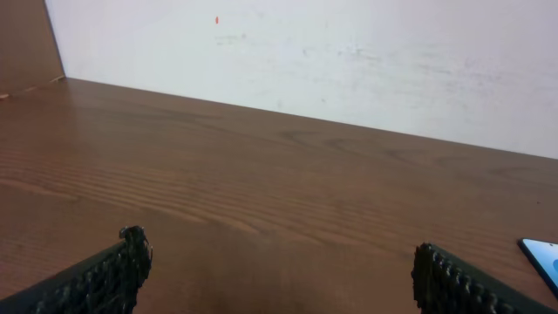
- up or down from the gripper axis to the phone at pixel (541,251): Down.
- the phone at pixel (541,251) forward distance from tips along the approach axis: 18.4 cm.
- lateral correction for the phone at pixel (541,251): Right.
